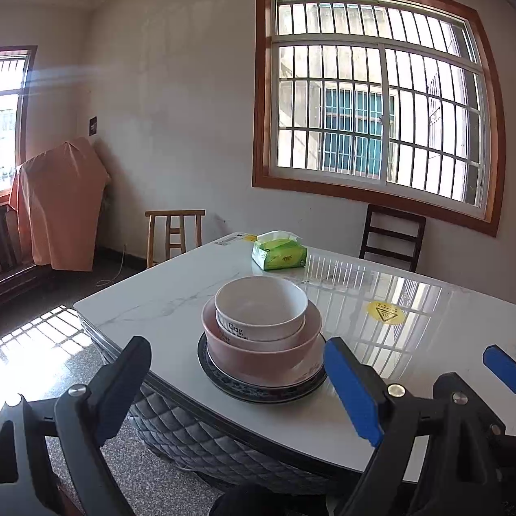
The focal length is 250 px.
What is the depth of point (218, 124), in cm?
143.7
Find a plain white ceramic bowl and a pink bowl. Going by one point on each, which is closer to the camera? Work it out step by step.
Plain white ceramic bowl: pixel (257, 307), depth ≈ 34.4 cm
Pink bowl: pixel (235, 360), depth ≈ 27.8 cm
Compare the depths: 27.8 < 34.4
Closer: pink bowl
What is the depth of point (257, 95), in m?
1.230
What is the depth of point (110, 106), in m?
1.810
